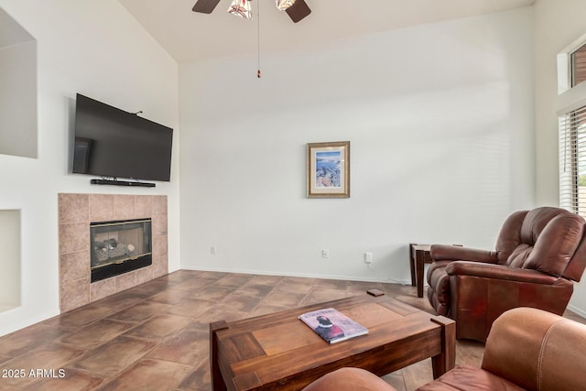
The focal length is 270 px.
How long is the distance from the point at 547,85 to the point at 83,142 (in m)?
5.24

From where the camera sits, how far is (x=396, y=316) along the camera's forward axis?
1605mm

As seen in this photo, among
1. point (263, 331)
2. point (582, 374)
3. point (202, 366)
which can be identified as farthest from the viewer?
point (202, 366)

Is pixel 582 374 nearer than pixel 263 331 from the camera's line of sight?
Yes

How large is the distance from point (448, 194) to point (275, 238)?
2493 mm

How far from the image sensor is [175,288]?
3.54 meters

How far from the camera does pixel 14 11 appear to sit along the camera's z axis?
8.06 ft

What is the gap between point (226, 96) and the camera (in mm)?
4375

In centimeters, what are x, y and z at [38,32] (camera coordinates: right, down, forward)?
(-248, -159, 265)

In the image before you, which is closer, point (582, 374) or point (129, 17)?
point (582, 374)

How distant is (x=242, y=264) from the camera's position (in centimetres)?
427

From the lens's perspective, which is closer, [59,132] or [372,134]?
[59,132]

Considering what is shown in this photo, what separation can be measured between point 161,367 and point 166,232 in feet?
8.89

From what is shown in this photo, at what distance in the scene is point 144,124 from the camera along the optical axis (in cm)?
367

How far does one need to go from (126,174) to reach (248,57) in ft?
8.30

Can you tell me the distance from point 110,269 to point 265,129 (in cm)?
279

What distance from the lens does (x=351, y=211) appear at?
3.90m

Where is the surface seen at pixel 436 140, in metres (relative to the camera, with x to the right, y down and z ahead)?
(1.93, -0.74, 3.65)

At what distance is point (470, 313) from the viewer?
6.95 feet

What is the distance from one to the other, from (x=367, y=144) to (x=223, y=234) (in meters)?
2.61

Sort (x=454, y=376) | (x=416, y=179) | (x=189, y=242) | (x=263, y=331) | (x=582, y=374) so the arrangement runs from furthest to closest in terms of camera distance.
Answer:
(x=189, y=242), (x=416, y=179), (x=263, y=331), (x=454, y=376), (x=582, y=374)

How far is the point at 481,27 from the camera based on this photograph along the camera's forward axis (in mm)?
3494

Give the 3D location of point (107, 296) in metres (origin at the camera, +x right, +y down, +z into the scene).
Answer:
(-2.22, 1.20, 3.24)
